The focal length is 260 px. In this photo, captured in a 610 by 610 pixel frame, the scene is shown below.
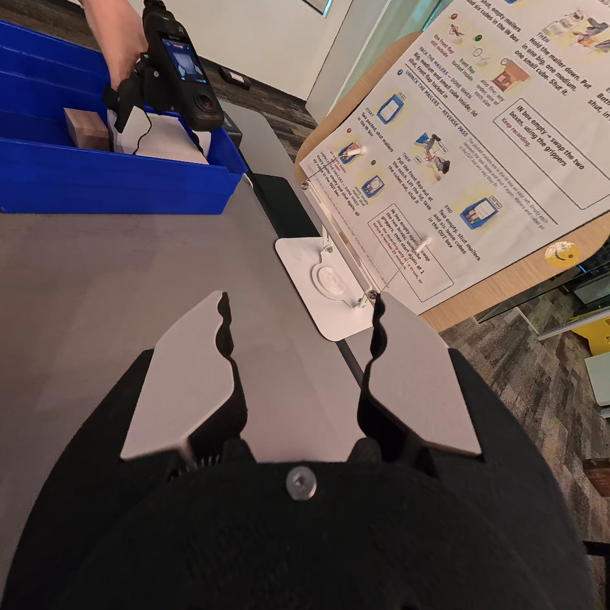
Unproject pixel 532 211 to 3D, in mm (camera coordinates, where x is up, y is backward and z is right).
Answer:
(93, -256, 227)

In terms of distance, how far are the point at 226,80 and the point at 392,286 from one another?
3086mm

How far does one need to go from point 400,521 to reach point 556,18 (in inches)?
17.48

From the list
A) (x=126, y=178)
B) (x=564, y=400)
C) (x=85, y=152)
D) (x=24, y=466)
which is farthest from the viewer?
(x=564, y=400)

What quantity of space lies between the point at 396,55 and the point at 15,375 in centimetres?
54.3

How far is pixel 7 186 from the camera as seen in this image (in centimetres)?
26.6

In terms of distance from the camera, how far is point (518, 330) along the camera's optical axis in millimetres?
2862

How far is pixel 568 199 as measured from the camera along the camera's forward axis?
242 millimetres

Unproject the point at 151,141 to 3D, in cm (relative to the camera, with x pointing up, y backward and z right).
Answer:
(24.4, -38.2, -22.9)

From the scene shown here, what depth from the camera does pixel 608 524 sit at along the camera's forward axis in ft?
5.92

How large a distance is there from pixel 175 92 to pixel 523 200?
0.39m

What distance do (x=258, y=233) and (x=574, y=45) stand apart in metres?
0.43

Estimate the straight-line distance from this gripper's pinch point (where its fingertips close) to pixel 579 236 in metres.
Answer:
0.28

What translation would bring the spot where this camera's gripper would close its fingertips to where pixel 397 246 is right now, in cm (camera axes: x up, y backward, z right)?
(6.7, -17.7, 11.8)

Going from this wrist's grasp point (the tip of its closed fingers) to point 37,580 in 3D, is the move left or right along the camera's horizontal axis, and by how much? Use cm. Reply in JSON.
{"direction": "left", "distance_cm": 4.2}

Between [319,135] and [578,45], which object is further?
[319,135]

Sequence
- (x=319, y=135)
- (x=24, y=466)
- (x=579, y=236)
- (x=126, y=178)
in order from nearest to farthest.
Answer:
(x=24, y=466) → (x=579, y=236) → (x=126, y=178) → (x=319, y=135)

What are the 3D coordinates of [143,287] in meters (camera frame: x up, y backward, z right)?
(0.023, -0.327, -0.206)

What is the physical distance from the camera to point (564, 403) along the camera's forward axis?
247.2 centimetres

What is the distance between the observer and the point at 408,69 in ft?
1.02

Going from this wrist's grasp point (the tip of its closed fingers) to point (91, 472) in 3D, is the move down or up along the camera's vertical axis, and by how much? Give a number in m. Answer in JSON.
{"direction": "down", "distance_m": 0.043}

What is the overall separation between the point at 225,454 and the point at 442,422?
0.177ft

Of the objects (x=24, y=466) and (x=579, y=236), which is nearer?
(x=24, y=466)

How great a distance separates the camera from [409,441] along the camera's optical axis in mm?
63

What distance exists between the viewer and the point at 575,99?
0.24m

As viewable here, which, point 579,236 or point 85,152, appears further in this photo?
point 85,152

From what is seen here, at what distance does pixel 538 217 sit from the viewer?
25.3 centimetres
